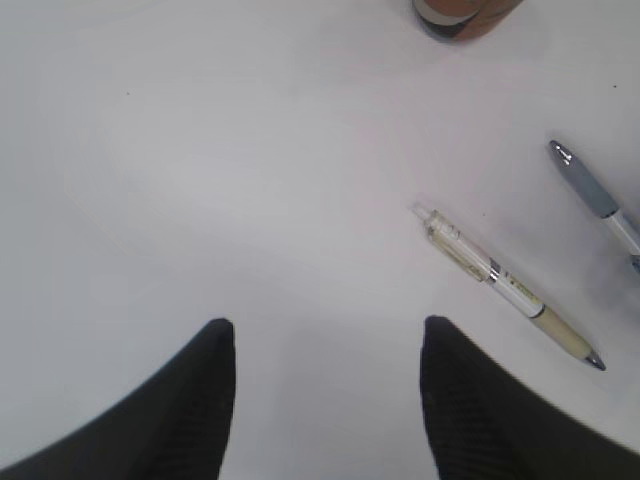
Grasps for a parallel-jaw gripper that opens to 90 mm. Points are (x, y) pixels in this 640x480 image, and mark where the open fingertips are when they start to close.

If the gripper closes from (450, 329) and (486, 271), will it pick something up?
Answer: No

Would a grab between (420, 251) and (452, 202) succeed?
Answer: No

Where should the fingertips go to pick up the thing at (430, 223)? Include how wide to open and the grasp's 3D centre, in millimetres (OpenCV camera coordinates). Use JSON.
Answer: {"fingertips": [[496, 317], [532, 271]], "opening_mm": 34, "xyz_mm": [114, 41, 290]}

